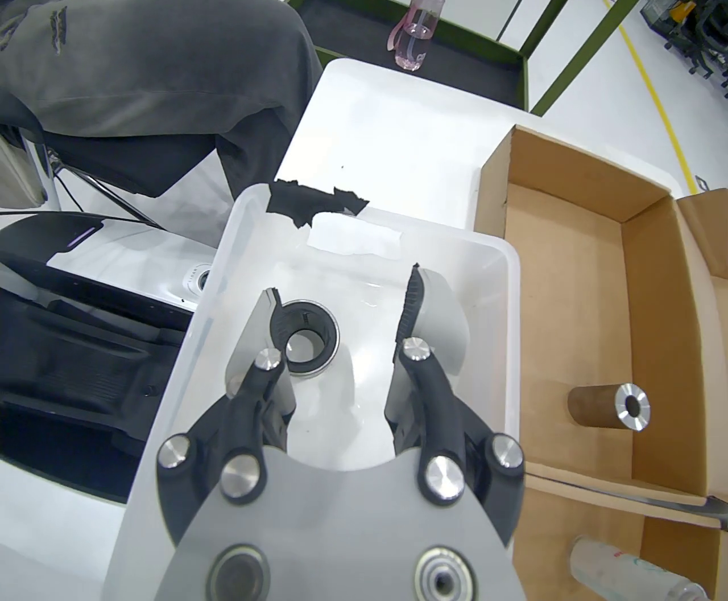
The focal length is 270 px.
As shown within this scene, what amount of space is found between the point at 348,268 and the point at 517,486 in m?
0.226

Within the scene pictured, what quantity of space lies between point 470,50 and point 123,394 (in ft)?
3.932

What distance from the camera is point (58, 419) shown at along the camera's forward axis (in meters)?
0.462

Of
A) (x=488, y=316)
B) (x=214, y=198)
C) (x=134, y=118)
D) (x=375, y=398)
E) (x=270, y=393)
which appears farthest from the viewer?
(x=214, y=198)

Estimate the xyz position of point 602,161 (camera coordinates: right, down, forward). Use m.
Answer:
(0.276, -0.146, 0.276)

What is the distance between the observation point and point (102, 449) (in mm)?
479

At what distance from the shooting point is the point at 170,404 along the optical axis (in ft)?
0.463

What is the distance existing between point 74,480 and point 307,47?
0.742 m

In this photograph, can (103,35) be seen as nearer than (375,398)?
No

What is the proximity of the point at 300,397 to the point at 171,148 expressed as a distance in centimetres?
46.8

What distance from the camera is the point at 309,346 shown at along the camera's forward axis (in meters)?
0.251

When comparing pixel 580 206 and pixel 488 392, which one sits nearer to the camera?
pixel 488 392

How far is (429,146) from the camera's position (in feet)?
1.133

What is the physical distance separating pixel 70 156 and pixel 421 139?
0.567m

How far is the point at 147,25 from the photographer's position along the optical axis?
1.014 feet

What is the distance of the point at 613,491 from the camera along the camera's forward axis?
173 millimetres

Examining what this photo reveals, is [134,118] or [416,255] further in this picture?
[134,118]

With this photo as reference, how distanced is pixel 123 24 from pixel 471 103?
47.1cm

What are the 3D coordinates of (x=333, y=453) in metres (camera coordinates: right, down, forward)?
(-0.016, 0.134, 0.227)

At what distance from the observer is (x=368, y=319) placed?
10.44 inches

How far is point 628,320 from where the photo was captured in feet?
0.956

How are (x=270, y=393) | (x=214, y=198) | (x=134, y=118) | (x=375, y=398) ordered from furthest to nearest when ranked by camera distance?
(x=214, y=198), (x=134, y=118), (x=375, y=398), (x=270, y=393)

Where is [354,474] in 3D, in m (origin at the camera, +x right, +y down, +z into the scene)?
(0.001, 0.039, 0.059)
